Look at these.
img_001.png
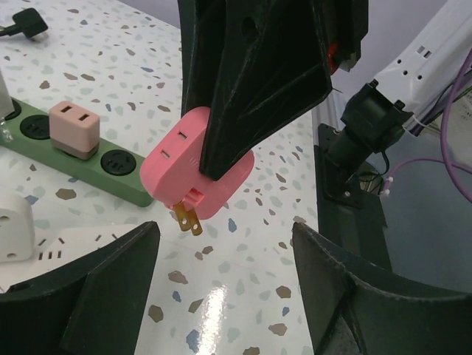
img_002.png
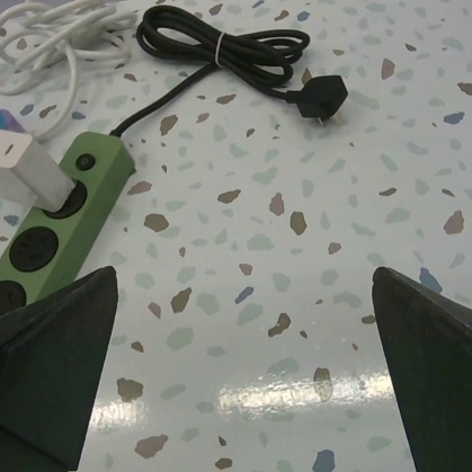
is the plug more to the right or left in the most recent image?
Right

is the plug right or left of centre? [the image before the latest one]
Left

